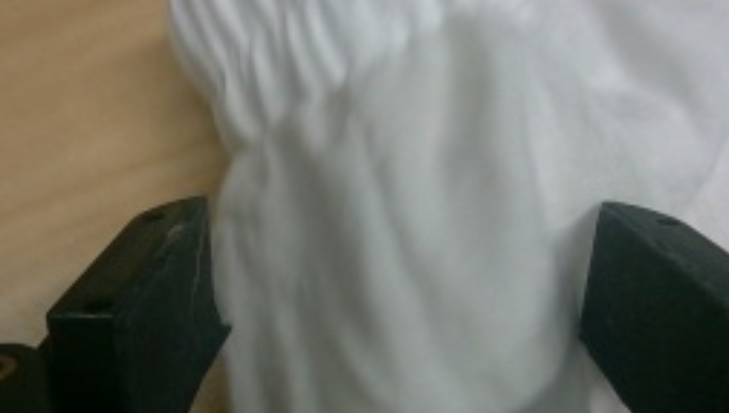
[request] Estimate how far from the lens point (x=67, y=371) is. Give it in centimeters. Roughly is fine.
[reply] 7 centimeters
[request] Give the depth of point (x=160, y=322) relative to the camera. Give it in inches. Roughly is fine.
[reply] 3 inches
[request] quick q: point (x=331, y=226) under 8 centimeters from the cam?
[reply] No
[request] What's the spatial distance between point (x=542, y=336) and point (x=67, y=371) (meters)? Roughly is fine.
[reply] 0.07 meters
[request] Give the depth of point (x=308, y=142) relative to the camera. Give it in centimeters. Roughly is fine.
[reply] 13 centimeters
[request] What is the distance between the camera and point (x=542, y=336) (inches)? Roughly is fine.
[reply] 4 inches
